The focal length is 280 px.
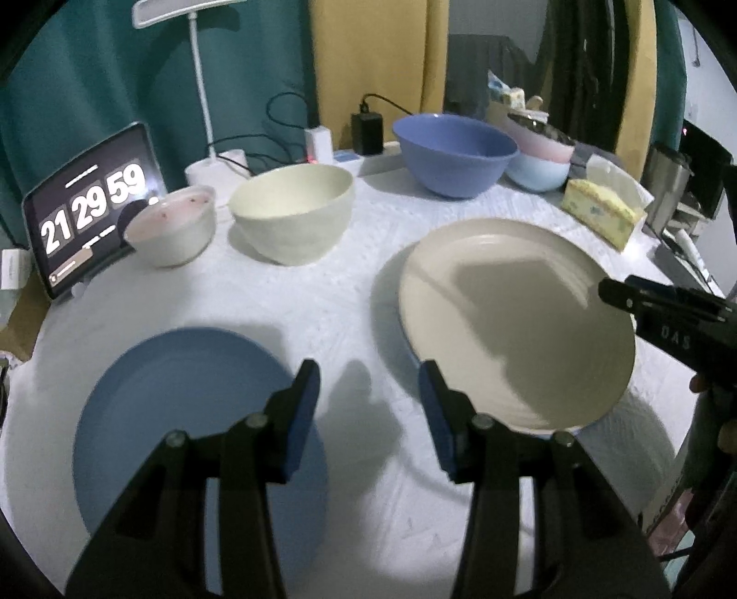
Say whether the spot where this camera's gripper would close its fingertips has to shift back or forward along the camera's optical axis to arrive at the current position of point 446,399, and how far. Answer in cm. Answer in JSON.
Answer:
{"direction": "back", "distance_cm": 4.4}

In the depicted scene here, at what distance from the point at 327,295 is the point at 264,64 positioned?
37.2 centimetres

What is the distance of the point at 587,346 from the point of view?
16.5 centimetres

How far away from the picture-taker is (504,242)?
24.0 cm

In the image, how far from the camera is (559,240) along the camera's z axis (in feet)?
0.707

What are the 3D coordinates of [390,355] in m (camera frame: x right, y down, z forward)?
(0.016, 0.039, 0.189)

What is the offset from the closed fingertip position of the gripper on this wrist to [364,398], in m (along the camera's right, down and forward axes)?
(-0.001, 0.027, 0.037)

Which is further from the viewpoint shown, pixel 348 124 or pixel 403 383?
pixel 348 124

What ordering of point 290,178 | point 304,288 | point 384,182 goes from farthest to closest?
point 384,182, point 290,178, point 304,288

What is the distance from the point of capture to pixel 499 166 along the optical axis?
0.272 meters

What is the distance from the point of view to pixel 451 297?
0.684ft

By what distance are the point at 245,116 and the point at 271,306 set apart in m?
0.321

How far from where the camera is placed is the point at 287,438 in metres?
0.069

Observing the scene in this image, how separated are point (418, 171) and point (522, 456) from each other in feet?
1.047

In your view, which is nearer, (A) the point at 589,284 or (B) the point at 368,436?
(B) the point at 368,436

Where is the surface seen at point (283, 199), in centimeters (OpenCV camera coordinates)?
(-9.1, -10.7, 28.6)

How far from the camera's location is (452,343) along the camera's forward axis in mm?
182

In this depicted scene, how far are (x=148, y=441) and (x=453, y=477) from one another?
0.192 meters

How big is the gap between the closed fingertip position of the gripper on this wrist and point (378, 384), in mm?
48

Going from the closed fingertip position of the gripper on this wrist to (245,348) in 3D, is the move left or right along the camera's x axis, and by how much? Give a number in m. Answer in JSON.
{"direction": "left", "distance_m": 0.078}

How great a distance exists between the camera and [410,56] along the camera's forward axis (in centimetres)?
32.7

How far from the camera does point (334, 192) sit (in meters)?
0.278

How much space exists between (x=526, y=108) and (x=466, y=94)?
13.61 inches

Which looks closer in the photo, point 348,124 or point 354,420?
point 354,420

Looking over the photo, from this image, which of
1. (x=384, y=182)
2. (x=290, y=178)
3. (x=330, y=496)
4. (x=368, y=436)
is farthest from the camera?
(x=384, y=182)

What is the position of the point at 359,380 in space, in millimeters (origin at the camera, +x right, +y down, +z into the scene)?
(-5, 53, 177)

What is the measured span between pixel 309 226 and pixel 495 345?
165 mm
